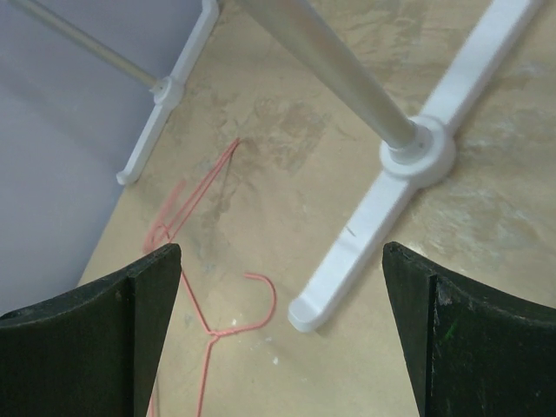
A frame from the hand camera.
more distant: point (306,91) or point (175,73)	point (175,73)
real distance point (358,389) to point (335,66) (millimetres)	248
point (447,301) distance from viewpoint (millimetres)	91
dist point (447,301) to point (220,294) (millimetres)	352
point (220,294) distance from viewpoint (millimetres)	413
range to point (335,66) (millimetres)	192
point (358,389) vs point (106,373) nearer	point (106,373)
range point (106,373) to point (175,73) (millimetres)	622
